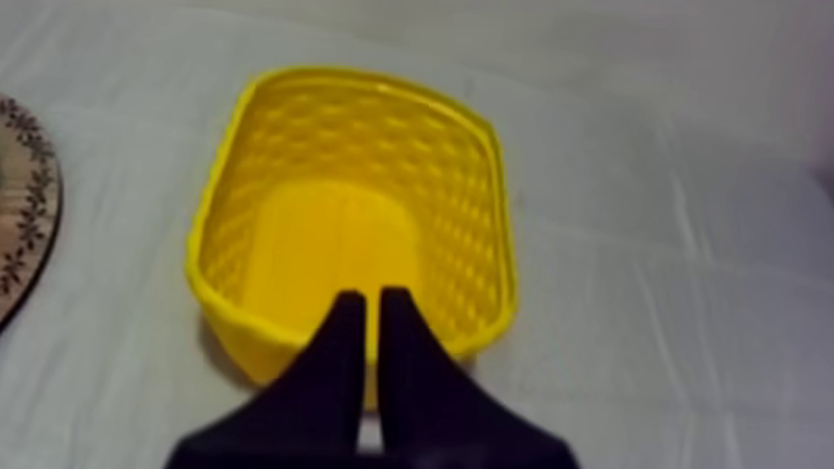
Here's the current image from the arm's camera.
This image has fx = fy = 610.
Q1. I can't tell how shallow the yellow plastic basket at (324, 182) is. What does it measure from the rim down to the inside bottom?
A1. 10.4 cm

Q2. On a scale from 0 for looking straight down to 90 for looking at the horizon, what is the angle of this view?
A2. 40 deg

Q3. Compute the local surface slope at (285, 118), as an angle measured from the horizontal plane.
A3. 84 deg

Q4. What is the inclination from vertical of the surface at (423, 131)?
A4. 9 deg

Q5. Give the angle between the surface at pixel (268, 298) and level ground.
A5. 2 deg

